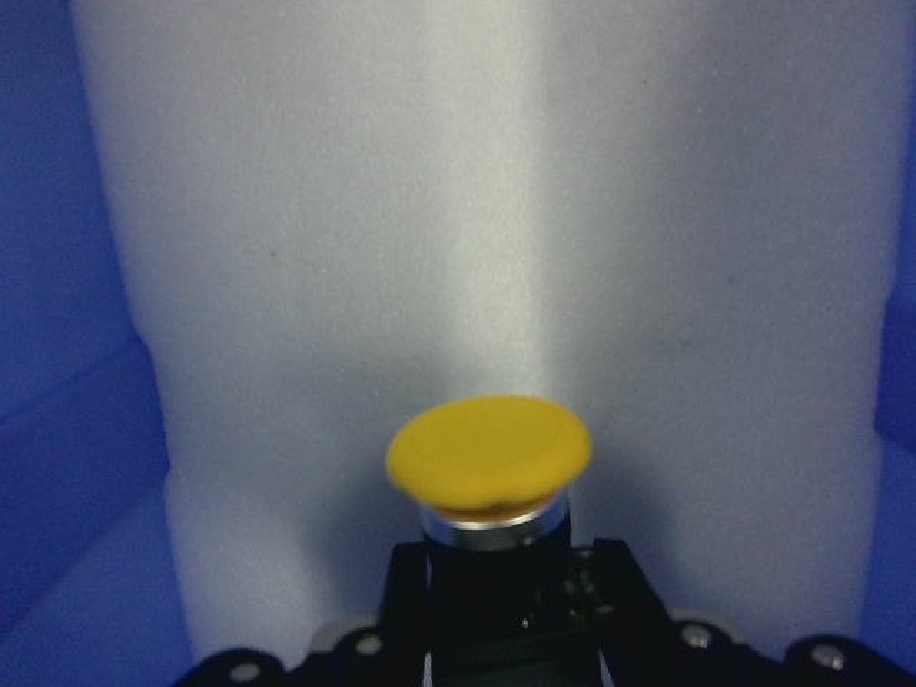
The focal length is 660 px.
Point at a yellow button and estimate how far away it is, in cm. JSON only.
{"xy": [497, 454], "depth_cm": 13.1}
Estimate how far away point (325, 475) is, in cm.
16.2
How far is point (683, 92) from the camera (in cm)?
14.1
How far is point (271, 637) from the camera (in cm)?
17.4
